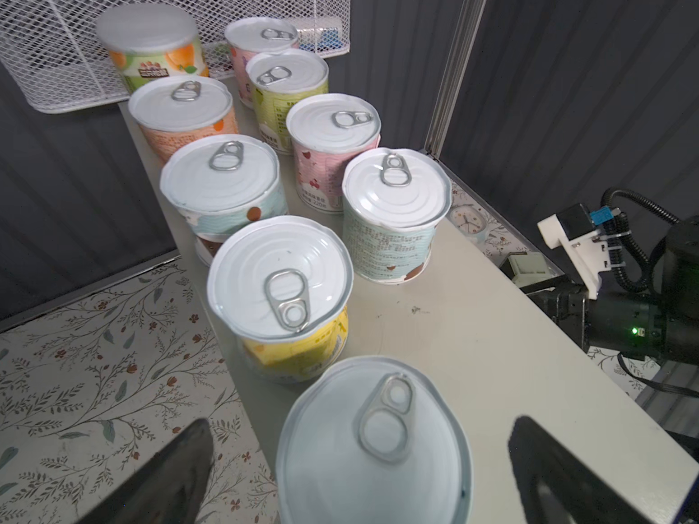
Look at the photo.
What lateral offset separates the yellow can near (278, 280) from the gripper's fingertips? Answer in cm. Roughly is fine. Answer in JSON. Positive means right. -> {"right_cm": -4}
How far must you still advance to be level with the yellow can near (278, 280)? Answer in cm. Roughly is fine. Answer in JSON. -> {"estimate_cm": 8}
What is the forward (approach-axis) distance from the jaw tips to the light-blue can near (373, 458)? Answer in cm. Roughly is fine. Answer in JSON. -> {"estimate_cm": 1}
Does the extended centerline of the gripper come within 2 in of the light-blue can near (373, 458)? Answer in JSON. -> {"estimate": true}
